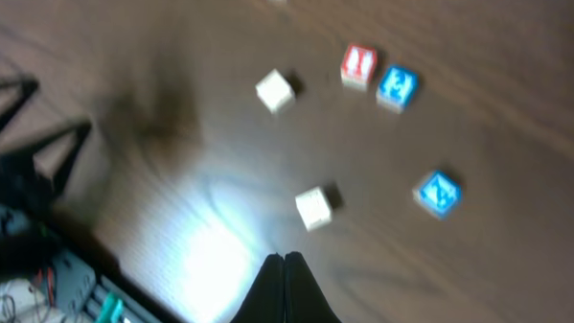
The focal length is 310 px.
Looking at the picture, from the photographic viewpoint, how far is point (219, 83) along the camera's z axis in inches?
15.31

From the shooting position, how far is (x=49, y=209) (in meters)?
0.424

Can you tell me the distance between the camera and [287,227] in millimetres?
360

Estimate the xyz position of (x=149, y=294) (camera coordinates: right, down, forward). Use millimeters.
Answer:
(-173, 169, 386)

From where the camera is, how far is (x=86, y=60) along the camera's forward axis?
0.429 metres

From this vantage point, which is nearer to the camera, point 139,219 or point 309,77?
point 309,77

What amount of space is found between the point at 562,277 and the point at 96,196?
1.769 ft

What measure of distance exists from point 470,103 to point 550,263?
0.575ft

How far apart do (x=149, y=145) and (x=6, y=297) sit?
0.889ft

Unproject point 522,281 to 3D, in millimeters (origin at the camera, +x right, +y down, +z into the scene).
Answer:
(235, 119, 312)

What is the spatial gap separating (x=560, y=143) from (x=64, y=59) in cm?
62.0

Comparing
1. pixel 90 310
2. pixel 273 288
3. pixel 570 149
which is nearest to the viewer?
pixel 273 288

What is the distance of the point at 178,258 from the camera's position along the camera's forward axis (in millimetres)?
383

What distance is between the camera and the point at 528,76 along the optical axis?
1.067 feet

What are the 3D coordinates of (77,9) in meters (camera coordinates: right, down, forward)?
(-0.304, -0.221, 0.439)

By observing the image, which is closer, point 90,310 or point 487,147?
point 487,147

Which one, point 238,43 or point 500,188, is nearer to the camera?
point 500,188

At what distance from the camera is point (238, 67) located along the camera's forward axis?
386mm

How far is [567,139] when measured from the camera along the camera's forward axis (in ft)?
1.032

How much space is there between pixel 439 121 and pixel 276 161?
18.5 cm

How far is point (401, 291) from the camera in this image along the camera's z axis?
33.2 cm

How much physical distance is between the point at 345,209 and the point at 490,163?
0.157m

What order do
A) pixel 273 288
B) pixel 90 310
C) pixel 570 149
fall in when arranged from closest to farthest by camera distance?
pixel 273 288 < pixel 570 149 < pixel 90 310
